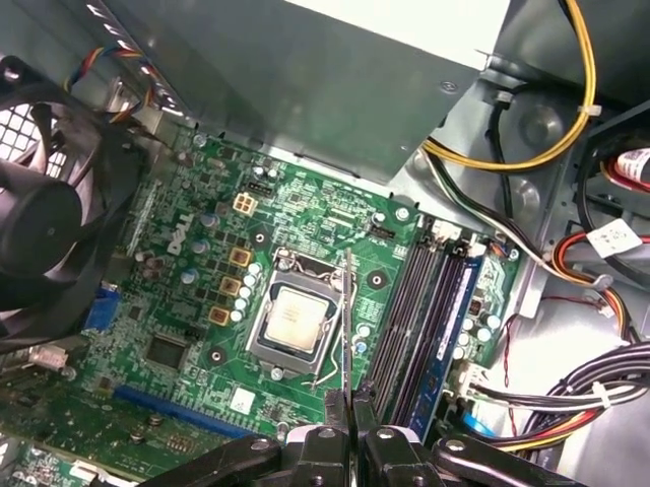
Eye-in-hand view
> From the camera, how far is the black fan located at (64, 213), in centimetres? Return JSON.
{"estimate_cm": 15.0}
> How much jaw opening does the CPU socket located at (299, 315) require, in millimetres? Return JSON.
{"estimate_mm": 47}
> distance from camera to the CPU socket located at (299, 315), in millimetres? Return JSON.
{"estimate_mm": 237}
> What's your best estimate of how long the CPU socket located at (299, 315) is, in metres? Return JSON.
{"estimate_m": 0.066}
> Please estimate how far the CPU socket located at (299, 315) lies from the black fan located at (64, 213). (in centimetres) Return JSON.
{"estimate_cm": 13.1}
